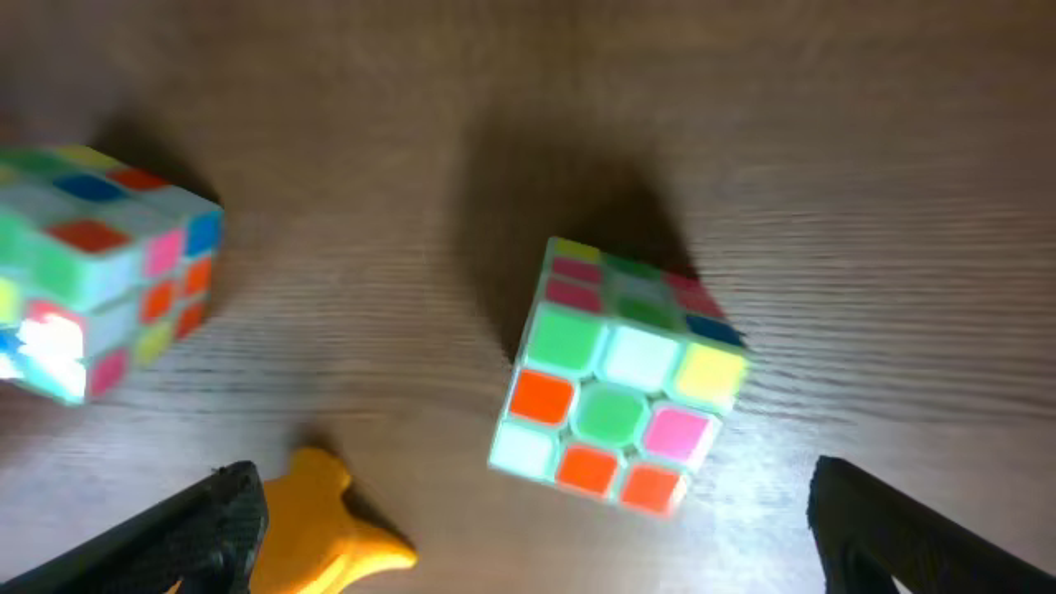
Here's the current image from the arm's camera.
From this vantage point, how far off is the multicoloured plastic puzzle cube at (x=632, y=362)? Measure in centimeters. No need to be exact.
14cm, roughly.
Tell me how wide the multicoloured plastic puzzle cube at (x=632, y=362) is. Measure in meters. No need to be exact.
Probably around 0.06m.
